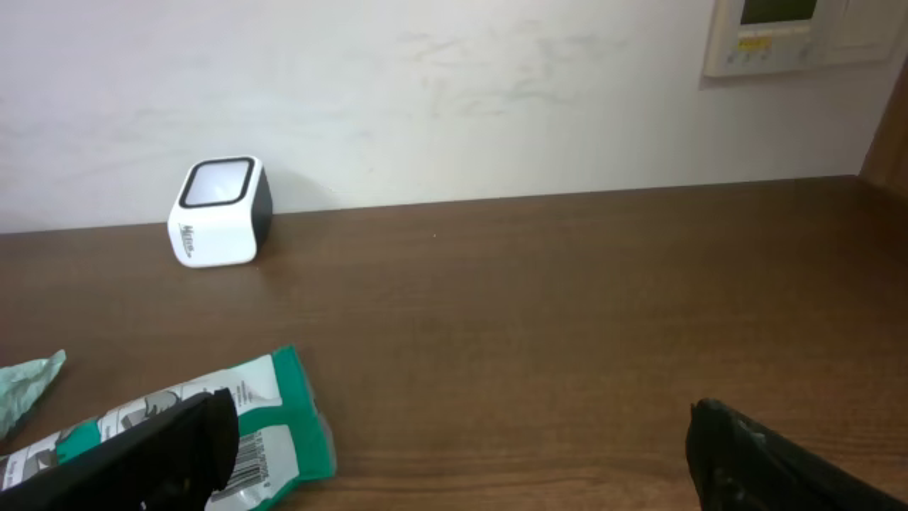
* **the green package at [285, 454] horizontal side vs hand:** Left.
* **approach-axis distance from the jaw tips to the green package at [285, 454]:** 5.0 in.
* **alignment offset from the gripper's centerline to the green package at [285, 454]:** Left: 3.9 in, down: 6.0 in.
